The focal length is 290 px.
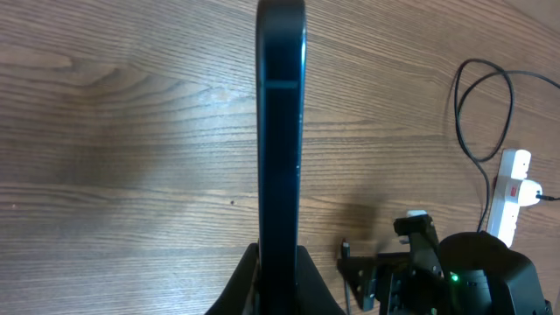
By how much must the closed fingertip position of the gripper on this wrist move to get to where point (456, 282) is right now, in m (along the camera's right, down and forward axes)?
(0.161, 0.079, 0.161)

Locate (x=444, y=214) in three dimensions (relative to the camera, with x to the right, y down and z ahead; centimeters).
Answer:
(30.4, 10.6, 52.6)

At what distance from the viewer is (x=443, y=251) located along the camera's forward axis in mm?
276

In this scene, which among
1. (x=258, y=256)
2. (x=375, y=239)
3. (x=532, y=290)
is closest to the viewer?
(x=258, y=256)

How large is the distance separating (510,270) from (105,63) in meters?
0.409

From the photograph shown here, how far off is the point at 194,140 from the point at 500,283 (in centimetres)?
31.8

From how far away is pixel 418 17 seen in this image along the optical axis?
0.430 meters

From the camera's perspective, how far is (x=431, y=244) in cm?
34.9

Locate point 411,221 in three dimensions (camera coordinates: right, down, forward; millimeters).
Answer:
(165, 81, 358)

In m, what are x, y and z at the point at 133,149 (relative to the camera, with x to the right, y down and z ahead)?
(-0.156, -0.009, 0.299)

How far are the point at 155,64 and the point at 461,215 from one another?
0.584 meters

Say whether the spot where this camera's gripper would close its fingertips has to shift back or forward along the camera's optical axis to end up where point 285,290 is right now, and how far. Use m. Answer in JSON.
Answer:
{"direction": "back", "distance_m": 0.020}

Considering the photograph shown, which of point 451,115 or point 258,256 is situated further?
point 451,115

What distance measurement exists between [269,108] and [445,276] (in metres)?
0.287

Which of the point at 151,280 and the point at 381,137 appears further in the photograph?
the point at 381,137

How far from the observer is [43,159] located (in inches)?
10.55

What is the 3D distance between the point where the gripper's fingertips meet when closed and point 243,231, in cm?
28.1

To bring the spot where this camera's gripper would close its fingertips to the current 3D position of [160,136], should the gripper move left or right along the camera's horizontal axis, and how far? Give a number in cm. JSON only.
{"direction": "left", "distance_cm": 13.0}

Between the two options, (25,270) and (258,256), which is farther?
(25,270)

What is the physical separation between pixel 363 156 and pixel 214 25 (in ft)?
0.883

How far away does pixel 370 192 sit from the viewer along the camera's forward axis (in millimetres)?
444

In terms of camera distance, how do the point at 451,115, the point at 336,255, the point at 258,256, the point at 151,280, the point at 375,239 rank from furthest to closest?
the point at 451,115 → the point at 375,239 → the point at 336,255 → the point at 151,280 → the point at 258,256

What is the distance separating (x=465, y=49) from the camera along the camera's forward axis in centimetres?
48.3

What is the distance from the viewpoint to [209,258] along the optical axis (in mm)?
352

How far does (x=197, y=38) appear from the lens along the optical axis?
30.9 cm

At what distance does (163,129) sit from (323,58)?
8.67 inches

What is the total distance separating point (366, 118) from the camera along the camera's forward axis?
16.49 inches
